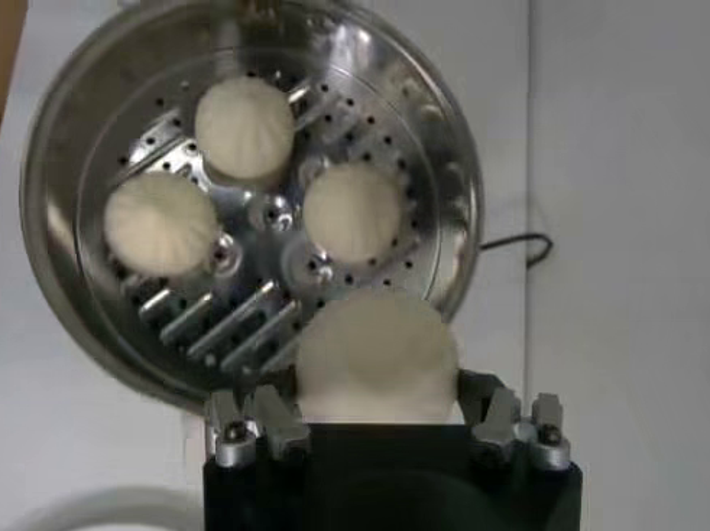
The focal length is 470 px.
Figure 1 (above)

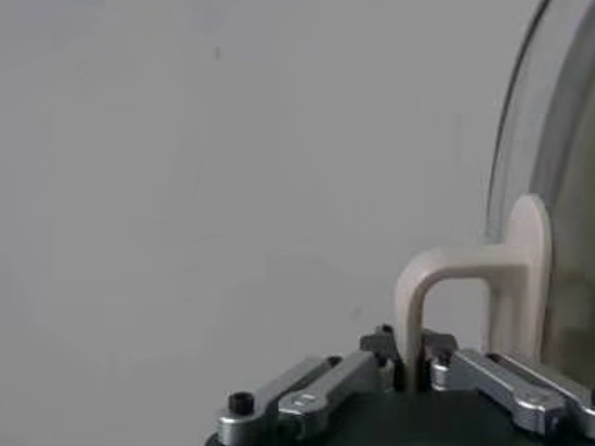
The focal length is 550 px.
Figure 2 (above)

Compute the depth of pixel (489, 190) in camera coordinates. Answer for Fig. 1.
Relative to the camera, pixel (489, 190) sits at a depth of 0.586 m.

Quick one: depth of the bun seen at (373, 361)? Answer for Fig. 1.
The distance from the camera to the bun seen at (373, 361) is 0.225 m.

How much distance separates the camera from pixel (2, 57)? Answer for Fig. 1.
The distance between the lens and pixel (2, 57) is 1.245 m.

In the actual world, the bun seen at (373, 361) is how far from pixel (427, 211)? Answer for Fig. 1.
Pixel (427, 211) lies at a distance from the bun seen at (373, 361) of about 0.203 m.

